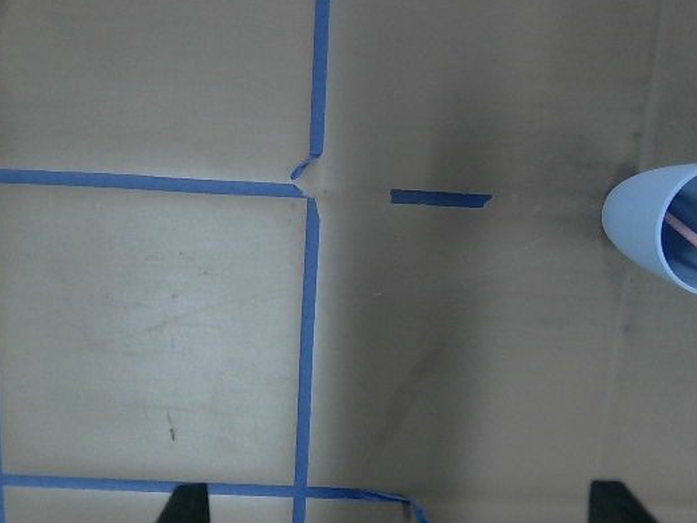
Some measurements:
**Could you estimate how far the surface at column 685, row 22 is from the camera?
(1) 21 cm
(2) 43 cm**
2

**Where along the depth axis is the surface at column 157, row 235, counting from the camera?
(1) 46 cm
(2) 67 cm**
1

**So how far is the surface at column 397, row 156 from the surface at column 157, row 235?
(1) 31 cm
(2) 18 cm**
2

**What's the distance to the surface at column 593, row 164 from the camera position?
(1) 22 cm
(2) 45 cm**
2

